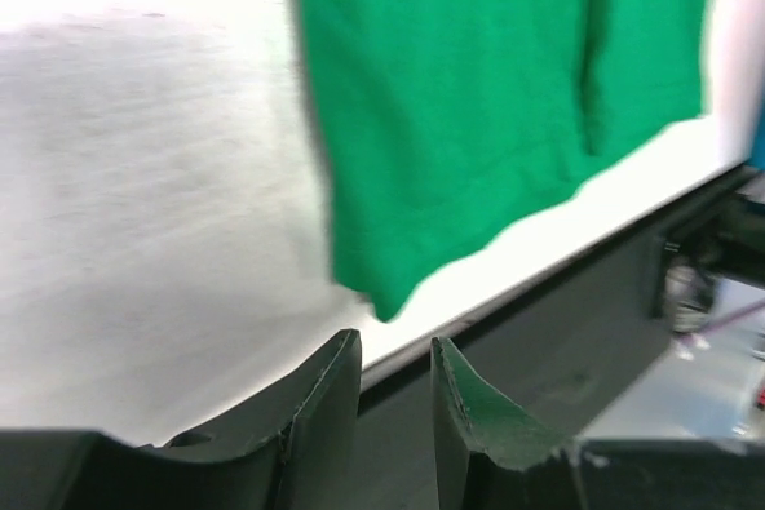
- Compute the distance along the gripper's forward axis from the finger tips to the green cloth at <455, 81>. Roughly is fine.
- 3 inches
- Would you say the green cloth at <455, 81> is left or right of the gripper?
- Right
